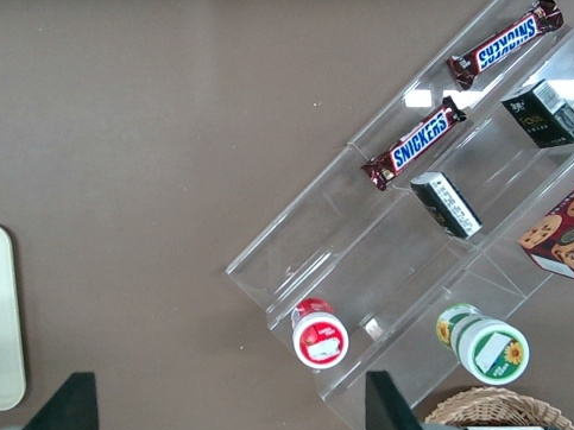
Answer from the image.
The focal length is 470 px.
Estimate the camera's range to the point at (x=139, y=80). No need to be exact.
about 60 cm

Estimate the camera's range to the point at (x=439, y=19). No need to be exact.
about 62 cm

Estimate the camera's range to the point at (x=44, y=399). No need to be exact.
about 62 cm

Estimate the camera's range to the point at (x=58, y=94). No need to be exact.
about 59 cm

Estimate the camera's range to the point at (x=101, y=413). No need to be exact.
about 62 cm

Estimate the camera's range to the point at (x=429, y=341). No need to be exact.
about 53 cm

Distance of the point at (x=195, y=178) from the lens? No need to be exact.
about 61 cm

